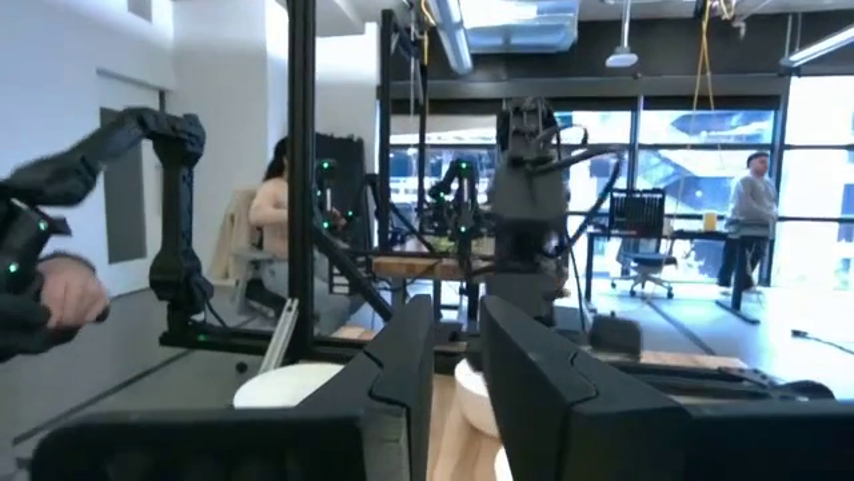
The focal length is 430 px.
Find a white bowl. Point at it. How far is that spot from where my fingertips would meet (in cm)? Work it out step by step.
Where the fingertips would meet: at (466, 312), depth ≈ 10.9 cm
White bowl: at (473, 394), depth ≈ 52.5 cm
Forward = object depth - fingertip depth = 52.5 - 10.9 = 41.6 cm
Right of the fingertips ≈ 4.8 cm
Down from the fingertips ≈ 17.1 cm
Total distance = √(forward² + right² + down²) = √(41.6² + 4.8² + 17.1²) = 45.2 cm
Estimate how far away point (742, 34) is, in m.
3.936
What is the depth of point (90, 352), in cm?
296.9
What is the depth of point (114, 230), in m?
3.673
